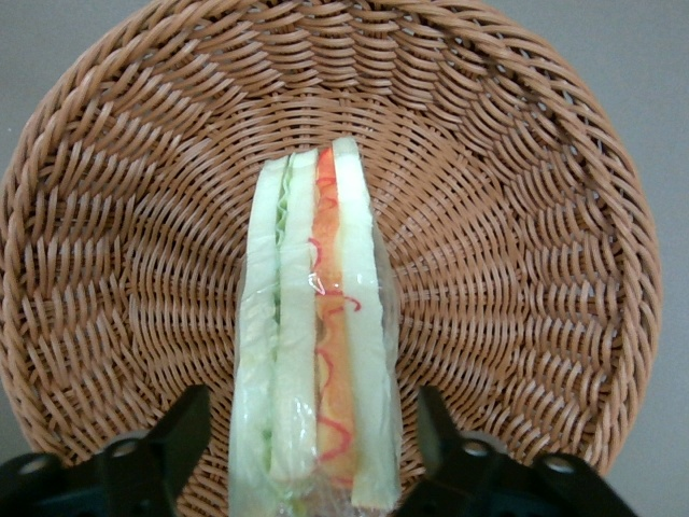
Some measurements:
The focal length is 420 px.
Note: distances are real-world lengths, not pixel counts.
the point at (x=520, y=68) to the point at (x=394, y=143) straight line	7 cm
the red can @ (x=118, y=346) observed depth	no red can visible
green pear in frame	no
sandwich pixel	(x=313, y=334)
